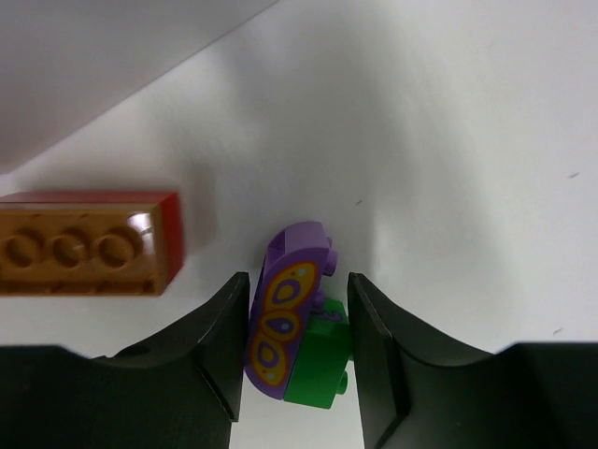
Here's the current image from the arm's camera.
Operator: Camera-to-point at (267,416) range?
Robot: 2.9 in
Operator: In terms of depth, which comes first from the camera: the point at (341,21) or the point at (254,225)?
Robot: the point at (341,21)
Operator: Please determine how far apart the point at (267,416) and the point at (204,228) are.
Robot: 3.7 in
Operator: From the camera's viewpoint, is the point at (94,15) closer in than the point at (260,321)? Reply YES or NO.
Robot: NO
Operator: What is the direct line distance between the point at (260,321) and the point at (94,15)?
Robot: 4.8 in
Operator: How far is the point at (56,15) from where the picture was taken?
Robot: 5.0 in
Operator: Please estimate how far the point at (254,225) lies from the point at (341,21).
Robot: 3.3 in
